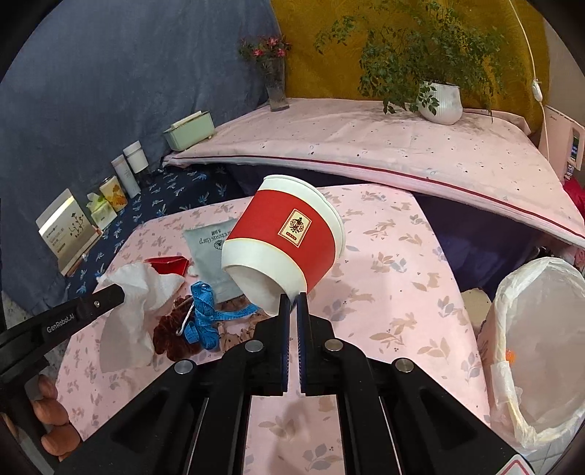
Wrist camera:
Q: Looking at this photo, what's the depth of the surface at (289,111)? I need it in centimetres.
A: 87.3
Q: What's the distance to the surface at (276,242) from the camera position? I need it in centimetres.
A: 12.6
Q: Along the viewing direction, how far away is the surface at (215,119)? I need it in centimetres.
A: 95.6
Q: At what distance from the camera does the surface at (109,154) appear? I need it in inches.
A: 25.1
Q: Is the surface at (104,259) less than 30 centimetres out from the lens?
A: No
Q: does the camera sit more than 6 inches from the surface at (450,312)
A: Yes
